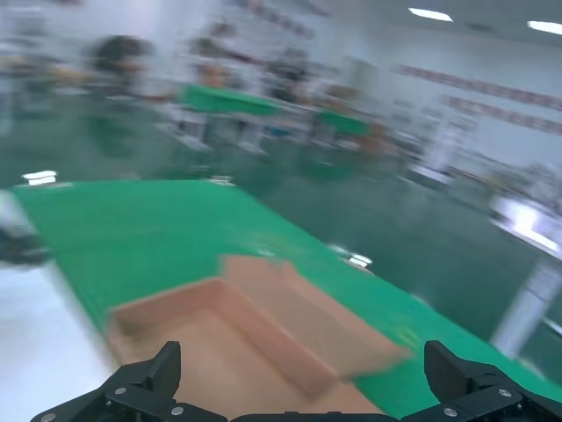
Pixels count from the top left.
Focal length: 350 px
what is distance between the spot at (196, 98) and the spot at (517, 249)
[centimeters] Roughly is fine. Around 365 cm
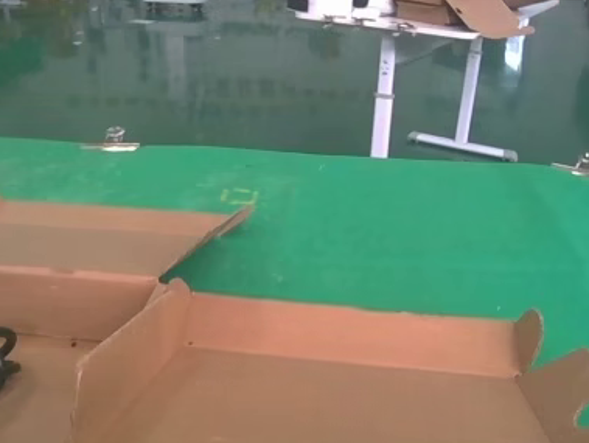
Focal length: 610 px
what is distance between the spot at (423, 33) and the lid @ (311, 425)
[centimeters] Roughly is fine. Around 140 cm
